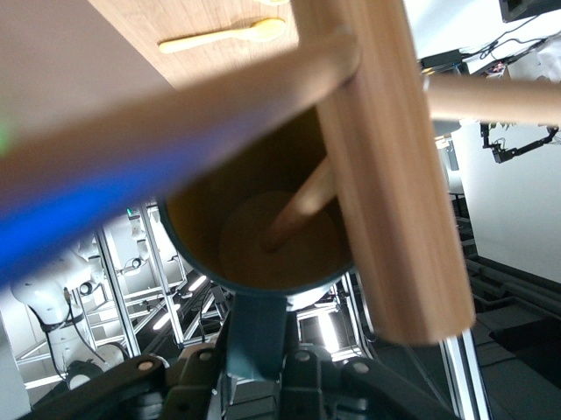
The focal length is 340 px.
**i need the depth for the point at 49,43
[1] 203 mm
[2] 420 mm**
[2]

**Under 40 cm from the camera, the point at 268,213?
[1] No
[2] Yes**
[2]

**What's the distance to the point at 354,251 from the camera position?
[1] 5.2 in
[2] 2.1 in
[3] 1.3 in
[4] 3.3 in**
[4]

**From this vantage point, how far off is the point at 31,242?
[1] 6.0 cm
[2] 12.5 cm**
[1]

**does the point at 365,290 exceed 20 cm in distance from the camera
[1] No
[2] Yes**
[1]

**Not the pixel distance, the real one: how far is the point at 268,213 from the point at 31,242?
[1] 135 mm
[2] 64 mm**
[1]

